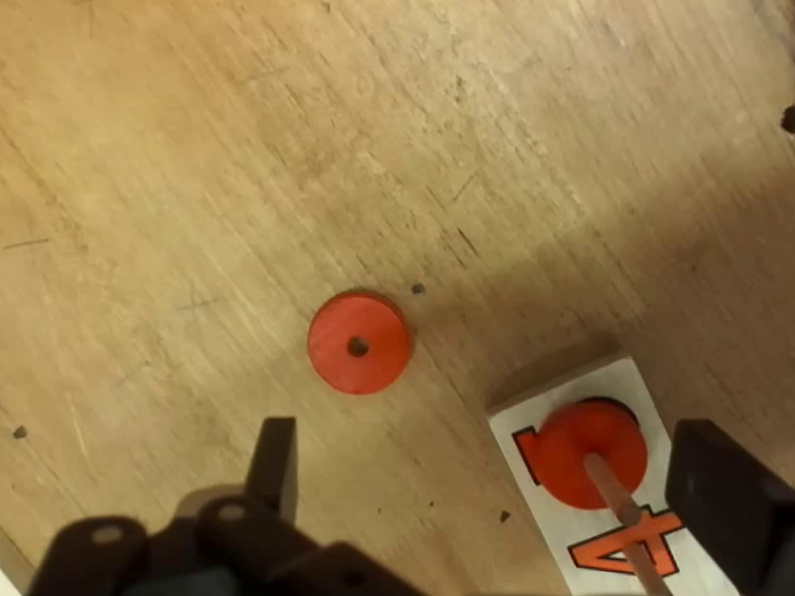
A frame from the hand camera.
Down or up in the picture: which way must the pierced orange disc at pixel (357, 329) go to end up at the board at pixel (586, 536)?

Down

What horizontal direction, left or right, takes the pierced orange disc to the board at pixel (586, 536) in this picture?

Right

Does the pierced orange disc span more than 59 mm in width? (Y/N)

N

